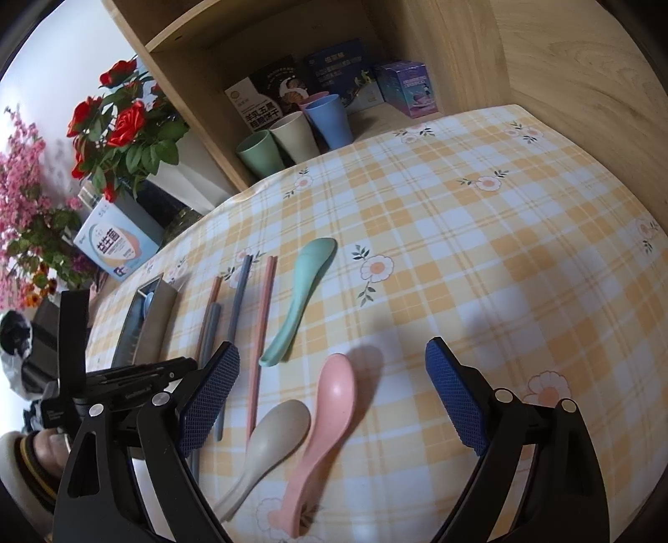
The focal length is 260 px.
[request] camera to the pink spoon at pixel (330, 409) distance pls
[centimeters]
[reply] 15.3 cm
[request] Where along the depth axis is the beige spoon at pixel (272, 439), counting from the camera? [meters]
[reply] 0.163 m
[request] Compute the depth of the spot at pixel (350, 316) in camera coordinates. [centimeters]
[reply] 20.8 cm
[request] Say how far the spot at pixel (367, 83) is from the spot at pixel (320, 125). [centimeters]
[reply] 25.2 cm
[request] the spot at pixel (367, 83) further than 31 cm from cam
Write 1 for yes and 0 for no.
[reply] 1
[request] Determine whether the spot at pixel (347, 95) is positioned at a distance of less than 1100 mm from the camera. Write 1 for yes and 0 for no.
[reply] 1
